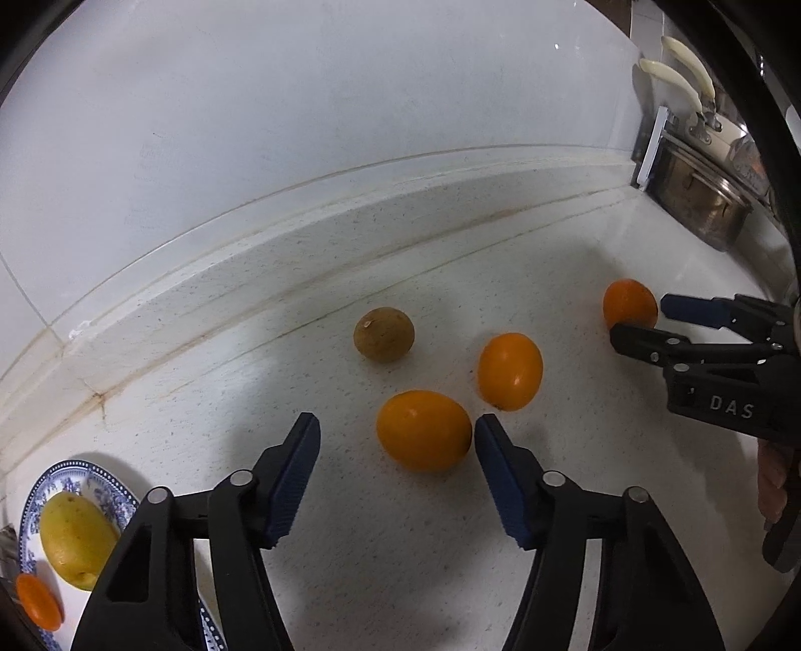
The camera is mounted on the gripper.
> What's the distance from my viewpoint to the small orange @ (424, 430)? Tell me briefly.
Around 10.3 centimeters.
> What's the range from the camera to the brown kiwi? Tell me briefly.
The depth is 13.7 centimeters.
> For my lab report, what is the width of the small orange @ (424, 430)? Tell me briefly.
Roughly 3.5 centimeters.
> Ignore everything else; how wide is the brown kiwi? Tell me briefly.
Best guess: 2.7 centimeters.
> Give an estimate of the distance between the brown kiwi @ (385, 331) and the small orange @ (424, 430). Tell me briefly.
Just about 5.1 centimeters.
